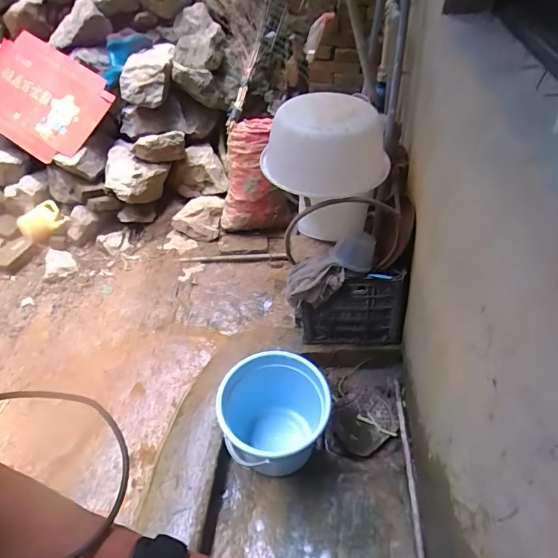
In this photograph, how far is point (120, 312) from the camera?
188.8 cm

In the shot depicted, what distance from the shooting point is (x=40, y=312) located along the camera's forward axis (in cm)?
190.0

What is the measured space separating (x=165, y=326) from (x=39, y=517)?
1563mm

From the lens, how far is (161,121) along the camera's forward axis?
94.49 inches

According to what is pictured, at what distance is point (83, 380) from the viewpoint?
62.62 inches

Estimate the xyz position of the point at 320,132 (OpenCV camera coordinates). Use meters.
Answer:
(0.116, -0.405, 1.209)

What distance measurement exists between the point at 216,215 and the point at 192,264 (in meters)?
0.28

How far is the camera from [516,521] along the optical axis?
639mm

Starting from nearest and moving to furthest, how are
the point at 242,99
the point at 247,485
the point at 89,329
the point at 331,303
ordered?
the point at 247,485 < the point at 331,303 < the point at 89,329 < the point at 242,99

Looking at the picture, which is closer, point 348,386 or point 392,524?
point 392,524

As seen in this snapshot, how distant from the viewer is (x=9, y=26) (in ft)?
7.23

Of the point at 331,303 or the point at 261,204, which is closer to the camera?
the point at 331,303

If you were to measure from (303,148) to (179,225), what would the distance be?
1116 millimetres

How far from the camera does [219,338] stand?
1780 millimetres

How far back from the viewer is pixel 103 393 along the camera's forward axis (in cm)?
155.1

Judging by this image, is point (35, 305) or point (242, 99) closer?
point (35, 305)

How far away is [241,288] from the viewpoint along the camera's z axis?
1.99m

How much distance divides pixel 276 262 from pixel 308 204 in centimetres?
88.3

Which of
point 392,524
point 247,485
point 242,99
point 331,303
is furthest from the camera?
point 242,99

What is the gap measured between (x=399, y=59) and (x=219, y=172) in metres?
1.05

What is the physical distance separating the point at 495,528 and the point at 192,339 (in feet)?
4.19

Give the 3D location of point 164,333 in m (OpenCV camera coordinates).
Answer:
(-0.467, 0.222, 1.776)

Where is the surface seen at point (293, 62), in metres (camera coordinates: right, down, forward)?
(0.066, -0.969, 1.950)
